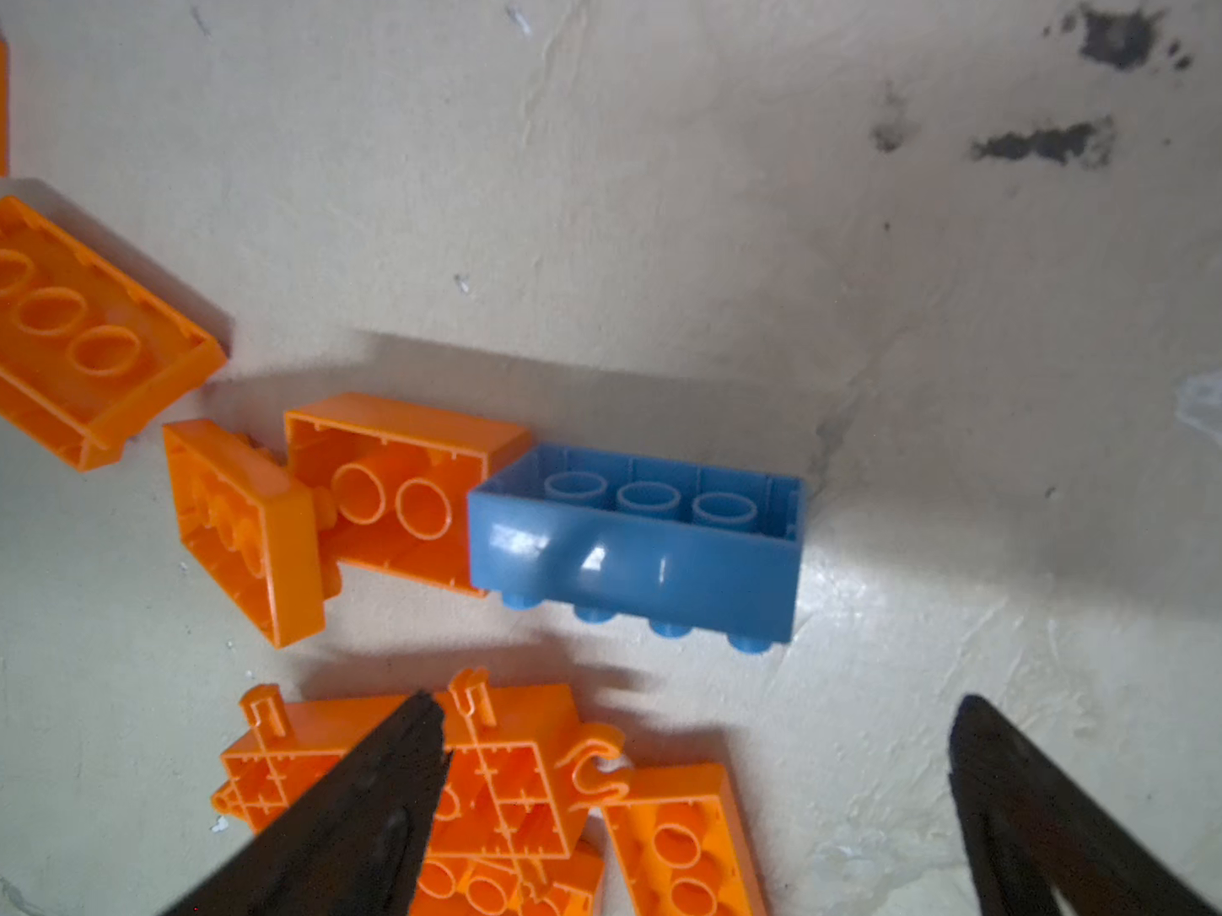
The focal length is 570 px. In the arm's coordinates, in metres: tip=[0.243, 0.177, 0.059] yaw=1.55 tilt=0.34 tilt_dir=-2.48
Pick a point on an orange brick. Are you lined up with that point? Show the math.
Orange brick: pixel (404, 489)
Spot straight below the gripper: (731, 598)
Error right in the picture ~ -0.068 m
Error up in the picture ~ 0.029 m
Picture right, in the arm's axes = (cos(yaw), sin(yaw)) = (cos(1.55), sin(1.55)) = (0.021, 1.000)
Picture up, in the arm's axes = (-sin(yaw), cos(yaw)) = (-1.000, 0.021)
Move = error right * picture right + error up * picture up = -0.068 * (0.021, 1.000) + 0.029 * (-1.000, 0.021) = (-0.030, -0.067) m
Goal = tip + move = (0.243, 0.177) + (-0.030, -0.067) = (0.213, 0.110) m
Length of the move = sqrt((-0.030)**2 + (-0.067)**2) = 0.073 m
Lined up (within 0.02 m)? 0.073 >= 0.02, so no
